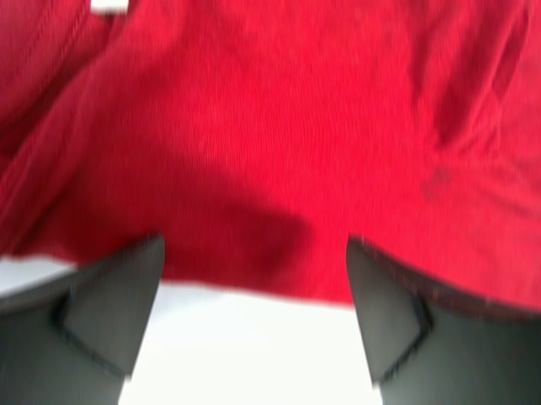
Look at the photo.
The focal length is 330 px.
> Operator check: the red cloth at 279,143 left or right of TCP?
right
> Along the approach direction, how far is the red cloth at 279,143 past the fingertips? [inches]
approximately 1.1 inches
